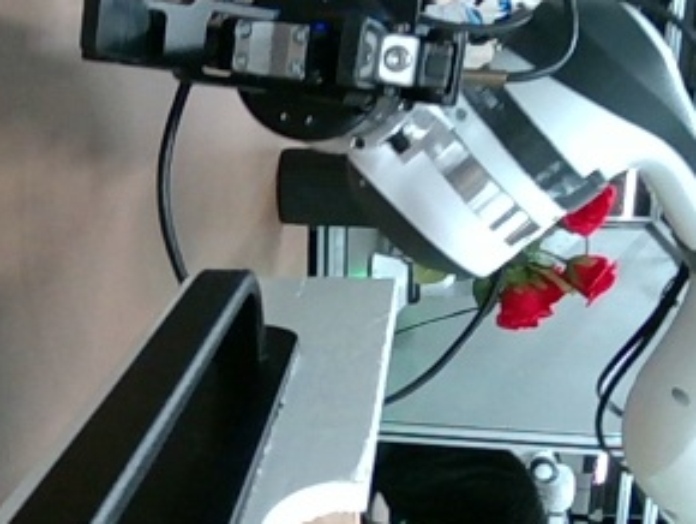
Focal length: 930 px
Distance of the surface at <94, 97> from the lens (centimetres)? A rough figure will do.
Looks like 53 cm.
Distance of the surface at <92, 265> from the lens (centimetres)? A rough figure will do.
Looks like 54 cm.
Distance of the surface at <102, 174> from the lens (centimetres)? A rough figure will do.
Looks like 55 cm.
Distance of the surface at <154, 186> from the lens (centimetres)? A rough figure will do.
Looks like 65 cm.
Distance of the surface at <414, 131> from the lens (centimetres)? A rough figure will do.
Looks like 46 cm.
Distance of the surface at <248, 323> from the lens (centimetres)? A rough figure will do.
Looks like 25 cm.
